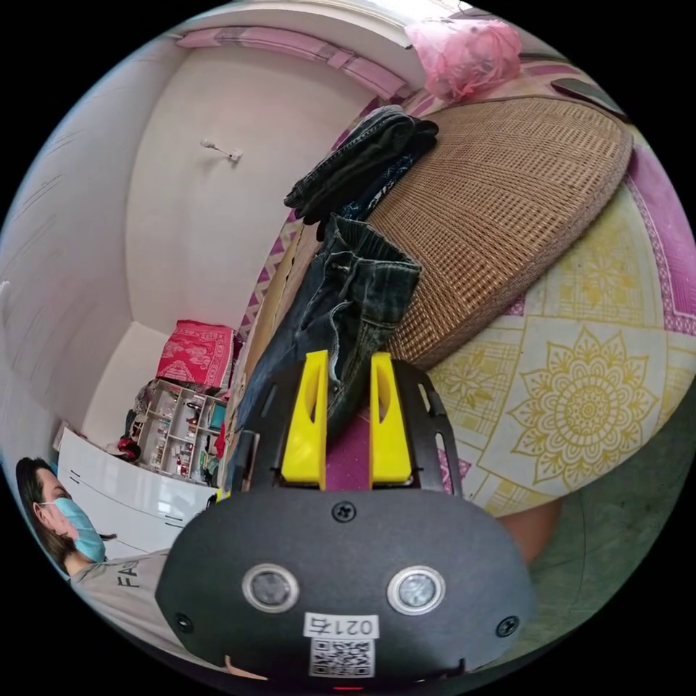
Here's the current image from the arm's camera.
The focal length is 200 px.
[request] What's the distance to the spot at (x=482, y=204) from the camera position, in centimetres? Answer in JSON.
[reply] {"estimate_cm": 18.4}
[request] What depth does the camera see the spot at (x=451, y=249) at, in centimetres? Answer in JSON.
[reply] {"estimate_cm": 21.8}
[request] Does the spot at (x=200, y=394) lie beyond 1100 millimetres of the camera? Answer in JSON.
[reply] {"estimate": true}
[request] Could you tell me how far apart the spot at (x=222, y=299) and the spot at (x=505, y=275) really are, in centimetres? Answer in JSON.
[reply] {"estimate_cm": 319.2}
